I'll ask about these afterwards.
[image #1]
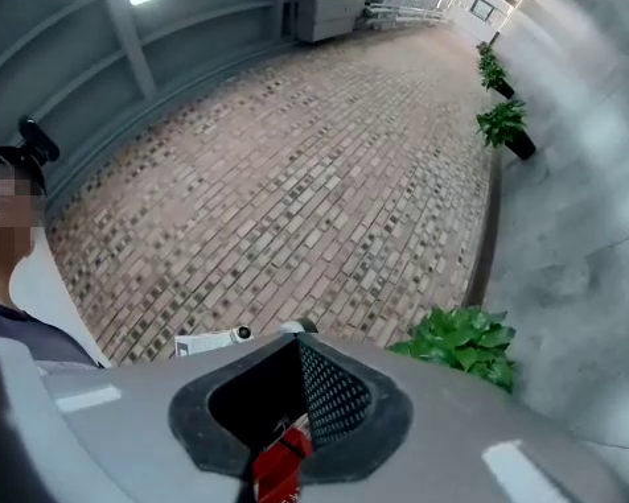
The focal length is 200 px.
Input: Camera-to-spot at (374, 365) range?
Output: I'd estimate 77 mm.
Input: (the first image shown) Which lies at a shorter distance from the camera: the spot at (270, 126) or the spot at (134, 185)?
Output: That would be the spot at (134, 185).
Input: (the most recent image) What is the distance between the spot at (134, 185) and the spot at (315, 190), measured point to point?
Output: 1145 mm
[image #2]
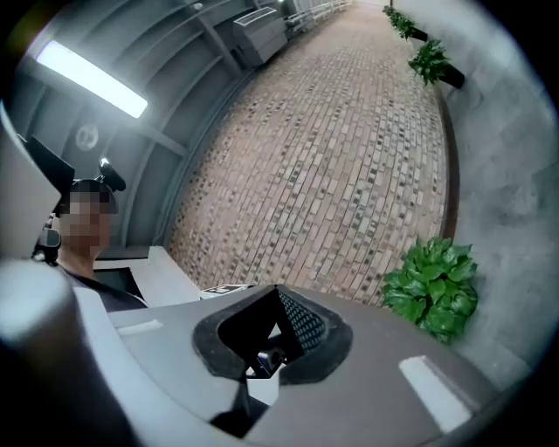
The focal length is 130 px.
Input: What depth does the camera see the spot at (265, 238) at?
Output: Its depth is about 1028 mm.
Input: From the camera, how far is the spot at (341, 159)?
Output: Approximately 908 mm.
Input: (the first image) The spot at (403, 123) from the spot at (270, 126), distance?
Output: Around 1166 mm.
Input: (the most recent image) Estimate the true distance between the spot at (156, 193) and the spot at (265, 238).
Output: Estimated: 1563 mm.
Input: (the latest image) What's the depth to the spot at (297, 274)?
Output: Its depth is about 920 mm.
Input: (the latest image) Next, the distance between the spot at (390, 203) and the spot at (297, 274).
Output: Best guess: 849 mm.
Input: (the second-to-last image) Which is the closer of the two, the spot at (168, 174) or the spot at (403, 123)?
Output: Going with the spot at (168, 174).
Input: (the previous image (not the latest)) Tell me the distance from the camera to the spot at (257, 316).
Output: I'd say 890 mm.
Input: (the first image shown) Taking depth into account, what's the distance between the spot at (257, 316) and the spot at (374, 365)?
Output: Just about 901 mm.
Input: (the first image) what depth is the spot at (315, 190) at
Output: I'd estimate 1127 mm.
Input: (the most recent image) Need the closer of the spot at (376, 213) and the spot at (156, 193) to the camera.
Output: Going with the spot at (376, 213).
